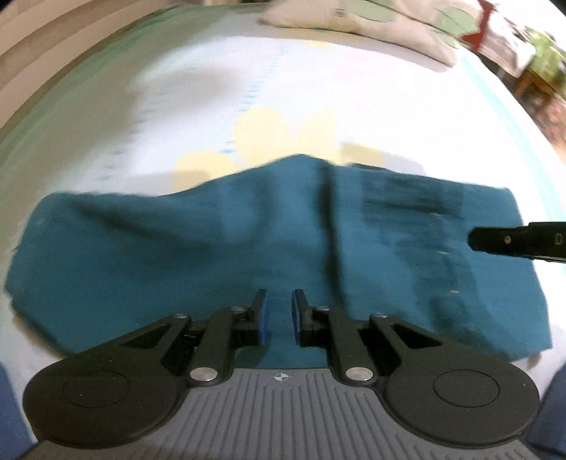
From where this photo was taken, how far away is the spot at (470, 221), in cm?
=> 22.7cm
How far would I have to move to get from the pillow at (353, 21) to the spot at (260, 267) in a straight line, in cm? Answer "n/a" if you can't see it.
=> 69.4cm
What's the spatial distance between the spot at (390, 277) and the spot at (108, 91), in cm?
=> 58.2cm
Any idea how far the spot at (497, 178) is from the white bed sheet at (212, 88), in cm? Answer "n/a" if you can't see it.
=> 47.3cm
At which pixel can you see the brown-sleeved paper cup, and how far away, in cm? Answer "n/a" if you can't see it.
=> n/a
